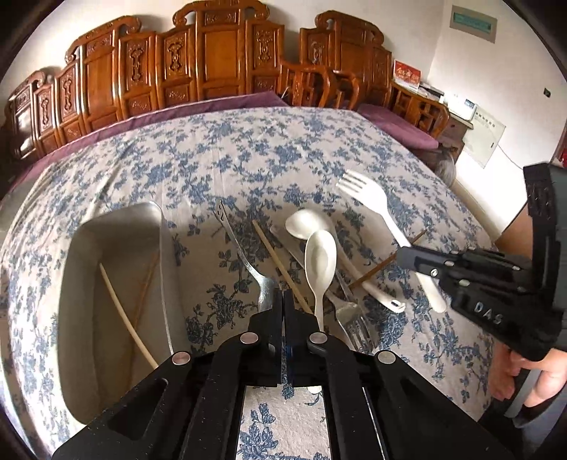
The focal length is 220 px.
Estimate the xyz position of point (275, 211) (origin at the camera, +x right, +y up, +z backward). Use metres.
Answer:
(-0.010, 0.038, -0.278)

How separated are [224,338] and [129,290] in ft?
0.386

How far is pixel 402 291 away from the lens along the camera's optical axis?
0.724ft

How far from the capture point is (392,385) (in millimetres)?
52

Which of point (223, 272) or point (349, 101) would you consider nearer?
point (223, 272)

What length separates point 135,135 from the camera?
41.7 centimetres

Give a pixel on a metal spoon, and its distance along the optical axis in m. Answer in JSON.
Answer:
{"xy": [245, 262], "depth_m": 0.220}

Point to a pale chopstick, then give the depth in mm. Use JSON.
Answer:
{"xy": [124, 318], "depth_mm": 155}

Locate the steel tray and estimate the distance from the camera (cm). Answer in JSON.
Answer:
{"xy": [117, 226], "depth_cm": 19.5}

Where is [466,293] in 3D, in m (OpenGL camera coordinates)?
(0.103, -0.029, -0.087)

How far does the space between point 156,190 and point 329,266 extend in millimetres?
272

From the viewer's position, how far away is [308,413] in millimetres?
139

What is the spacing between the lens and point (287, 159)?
1.191ft

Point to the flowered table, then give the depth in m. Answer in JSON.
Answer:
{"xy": [248, 159], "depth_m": 0.351}

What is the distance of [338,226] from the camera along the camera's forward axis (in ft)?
0.895

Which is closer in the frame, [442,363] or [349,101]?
[442,363]

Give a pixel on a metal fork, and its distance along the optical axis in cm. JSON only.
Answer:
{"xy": [349, 315], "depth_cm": 18.1}

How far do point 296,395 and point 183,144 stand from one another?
0.451 meters

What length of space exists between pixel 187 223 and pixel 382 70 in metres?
1.637

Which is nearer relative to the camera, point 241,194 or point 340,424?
point 340,424

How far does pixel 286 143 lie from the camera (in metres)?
0.404

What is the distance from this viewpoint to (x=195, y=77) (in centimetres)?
83.7
